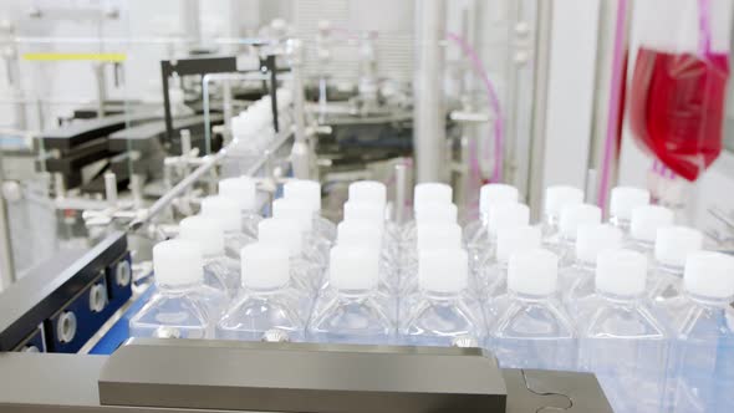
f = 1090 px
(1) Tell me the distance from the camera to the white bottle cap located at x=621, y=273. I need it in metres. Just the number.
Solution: 0.93
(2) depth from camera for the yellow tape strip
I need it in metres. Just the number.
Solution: 2.56
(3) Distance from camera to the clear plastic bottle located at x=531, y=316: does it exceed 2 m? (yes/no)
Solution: no
